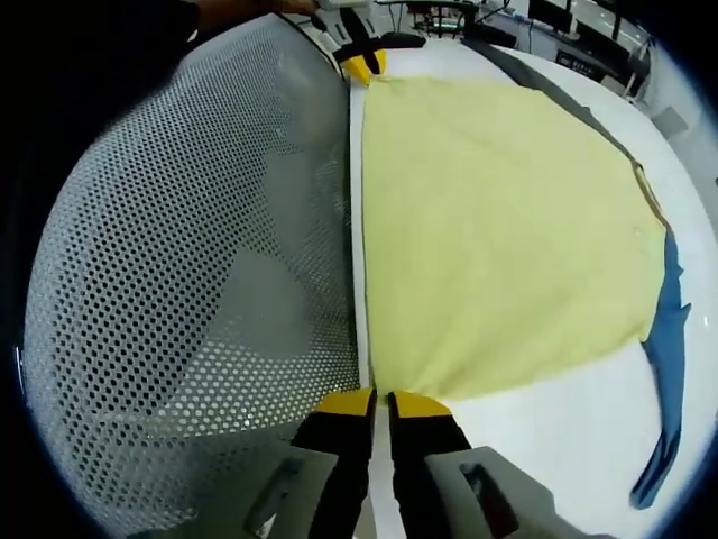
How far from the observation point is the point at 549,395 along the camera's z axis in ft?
0.375

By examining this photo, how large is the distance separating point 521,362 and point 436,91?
305mm

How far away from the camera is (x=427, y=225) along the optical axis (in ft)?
0.527

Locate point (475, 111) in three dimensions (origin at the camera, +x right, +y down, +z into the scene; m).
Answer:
(0.115, -0.191, 0.198)

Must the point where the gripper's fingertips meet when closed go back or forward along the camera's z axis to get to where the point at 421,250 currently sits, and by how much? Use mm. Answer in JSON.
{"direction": "forward", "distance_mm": 27}

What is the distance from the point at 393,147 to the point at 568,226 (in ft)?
0.558

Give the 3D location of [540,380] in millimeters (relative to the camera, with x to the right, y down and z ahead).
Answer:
(110, 65, 118)

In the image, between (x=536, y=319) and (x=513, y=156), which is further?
(x=513, y=156)

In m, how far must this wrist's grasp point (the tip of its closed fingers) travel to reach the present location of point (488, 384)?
0.059

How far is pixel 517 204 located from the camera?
15.7 centimetres

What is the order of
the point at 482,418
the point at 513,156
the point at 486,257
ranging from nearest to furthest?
the point at 482,418
the point at 486,257
the point at 513,156

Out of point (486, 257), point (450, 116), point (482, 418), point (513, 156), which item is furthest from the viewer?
point (450, 116)

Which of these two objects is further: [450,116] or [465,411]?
[450,116]

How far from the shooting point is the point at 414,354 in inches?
5.28

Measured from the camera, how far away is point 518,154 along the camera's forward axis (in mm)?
173

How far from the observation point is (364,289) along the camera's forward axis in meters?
0.154

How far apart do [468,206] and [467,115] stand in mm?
134

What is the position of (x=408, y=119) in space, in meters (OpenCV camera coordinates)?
(0.037, -0.168, 0.203)

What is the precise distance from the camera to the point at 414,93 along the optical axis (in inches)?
8.68

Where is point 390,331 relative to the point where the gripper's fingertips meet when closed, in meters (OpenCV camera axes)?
(0.000, -0.025, 0.013)

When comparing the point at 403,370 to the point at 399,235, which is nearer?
the point at 403,370

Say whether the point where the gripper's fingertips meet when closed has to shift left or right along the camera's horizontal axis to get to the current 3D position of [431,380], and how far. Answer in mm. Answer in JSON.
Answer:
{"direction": "right", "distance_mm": 23}

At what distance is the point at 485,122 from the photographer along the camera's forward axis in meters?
0.191

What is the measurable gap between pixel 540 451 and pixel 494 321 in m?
0.108

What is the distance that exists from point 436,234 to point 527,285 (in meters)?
0.074

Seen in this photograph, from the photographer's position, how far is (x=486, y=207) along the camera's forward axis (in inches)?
6.28

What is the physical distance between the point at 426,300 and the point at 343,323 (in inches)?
2.17
